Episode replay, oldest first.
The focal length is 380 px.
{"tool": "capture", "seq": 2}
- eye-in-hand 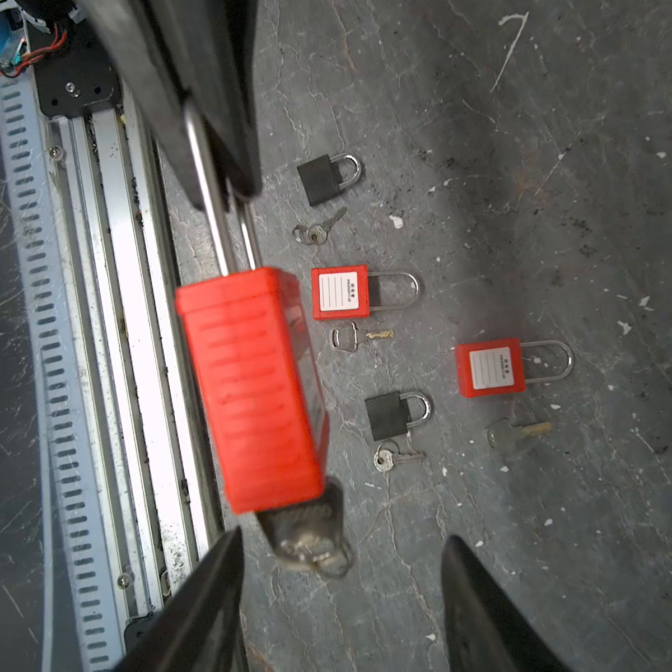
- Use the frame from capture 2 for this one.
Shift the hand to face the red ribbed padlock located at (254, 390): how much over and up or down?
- 1.7 cm left, 4.3 cm up
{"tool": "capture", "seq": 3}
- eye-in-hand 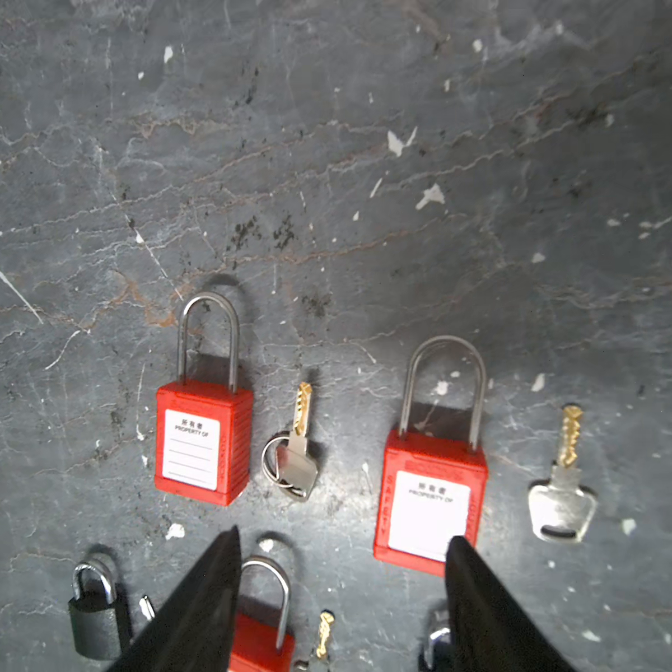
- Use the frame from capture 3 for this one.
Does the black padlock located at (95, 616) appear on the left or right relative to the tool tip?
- left
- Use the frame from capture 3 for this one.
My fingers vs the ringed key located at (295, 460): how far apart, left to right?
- 1.9 cm left
